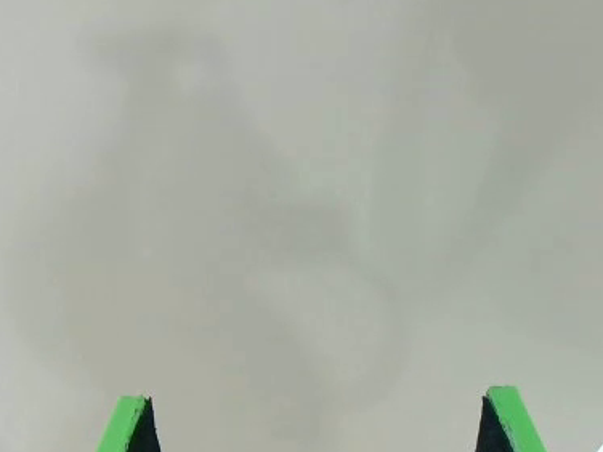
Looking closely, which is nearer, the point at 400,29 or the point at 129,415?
the point at 129,415

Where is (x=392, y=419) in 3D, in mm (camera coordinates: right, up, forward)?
(52, -112, 321)

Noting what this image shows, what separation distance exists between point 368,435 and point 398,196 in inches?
5.49

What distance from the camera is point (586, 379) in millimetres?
316

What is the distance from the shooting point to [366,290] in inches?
12.83

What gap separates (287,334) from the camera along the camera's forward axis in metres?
0.327

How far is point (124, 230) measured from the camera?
1.097 feet

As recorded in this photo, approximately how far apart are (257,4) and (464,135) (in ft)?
0.484

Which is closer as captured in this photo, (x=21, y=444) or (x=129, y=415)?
(x=129, y=415)

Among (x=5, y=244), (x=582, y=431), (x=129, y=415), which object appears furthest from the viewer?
(x=5, y=244)

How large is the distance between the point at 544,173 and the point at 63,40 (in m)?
0.312

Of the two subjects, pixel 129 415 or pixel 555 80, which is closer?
pixel 129 415

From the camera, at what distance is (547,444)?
31.5 centimetres

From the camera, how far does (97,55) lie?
34.1 centimetres

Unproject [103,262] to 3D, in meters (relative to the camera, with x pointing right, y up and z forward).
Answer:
(-0.118, -0.021, 0.334)

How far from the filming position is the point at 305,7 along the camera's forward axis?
33.6 centimetres

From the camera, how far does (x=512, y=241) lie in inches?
12.72

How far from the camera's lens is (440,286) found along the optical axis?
0.324m

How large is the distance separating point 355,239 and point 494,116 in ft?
0.364

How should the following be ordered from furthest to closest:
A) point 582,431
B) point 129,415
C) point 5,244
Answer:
point 5,244 > point 582,431 > point 129,415

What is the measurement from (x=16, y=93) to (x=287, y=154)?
0.184m

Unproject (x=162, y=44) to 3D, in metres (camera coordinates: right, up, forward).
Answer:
(-0.085, 0.112, 0.339)

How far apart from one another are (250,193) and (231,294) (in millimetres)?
59
